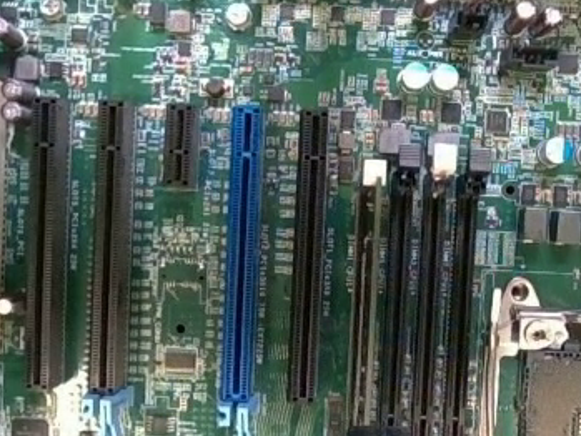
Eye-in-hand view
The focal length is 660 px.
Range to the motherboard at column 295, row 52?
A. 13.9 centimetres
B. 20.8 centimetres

B

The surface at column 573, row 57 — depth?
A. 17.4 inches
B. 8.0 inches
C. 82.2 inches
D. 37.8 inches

B

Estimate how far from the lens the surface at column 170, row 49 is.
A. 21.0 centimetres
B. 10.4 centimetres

A

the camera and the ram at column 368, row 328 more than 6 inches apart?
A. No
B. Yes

B

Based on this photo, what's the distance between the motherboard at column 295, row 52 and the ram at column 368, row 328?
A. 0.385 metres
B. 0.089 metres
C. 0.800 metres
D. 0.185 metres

B

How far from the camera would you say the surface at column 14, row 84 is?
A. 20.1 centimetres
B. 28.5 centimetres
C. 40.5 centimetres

A

